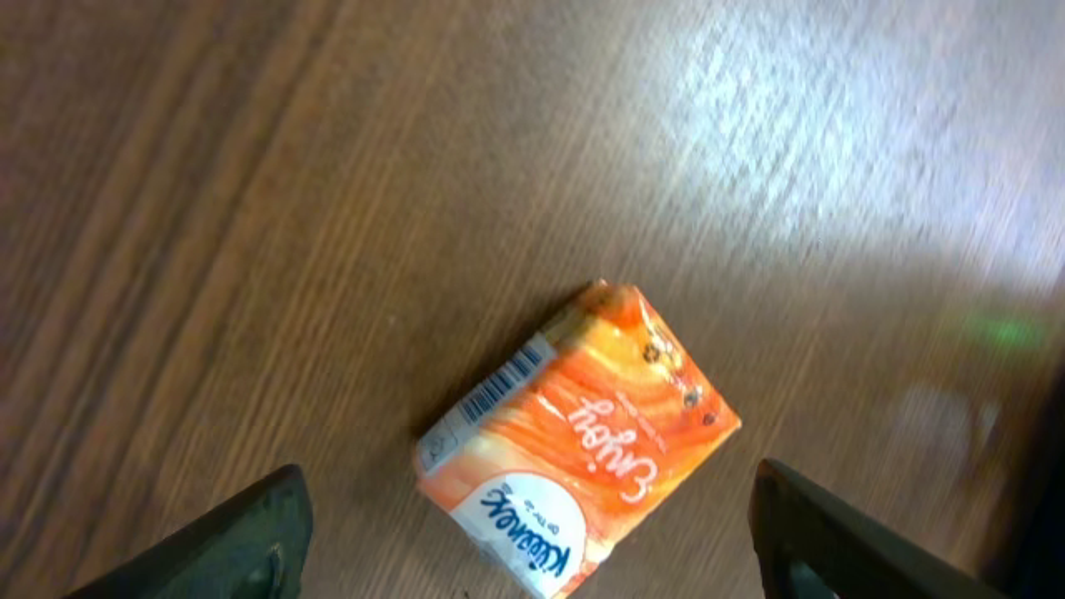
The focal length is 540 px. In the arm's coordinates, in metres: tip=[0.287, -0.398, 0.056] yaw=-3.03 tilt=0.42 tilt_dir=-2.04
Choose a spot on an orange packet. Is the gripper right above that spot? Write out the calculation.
Orange packet: pixel (559, 451)
Going straight down, the gripper lands at: (493, 423)
Error right in the picture ≈ 0.016 m
Error up in the picture ≈ -0.007 m
Picture right, in the arm's axes = (cos(yaw), sin(yaw)) = (cos(-3.03), sin(-3.03)) = (-0.994, -0.111)
Picture up, in the arm's axes = (-sin(yaw), cos(yaw)) = (0.111, -0.994)
Move = error right × picture right + error up × picture up = 0.016 × (-0.994, -0.111) + (-0.007) × (0.111, -0.994) = (-0.017, 0.005) m
Target = tip + move = (0.287, -0.398) + (-0.017, 0.005) = (0.270, -0.393) m
Length of the move = √((-0.017)² + 0.005²) = 0.018 m
Lined up (within 0.02 m)? 0.018 < 0.02, so yes
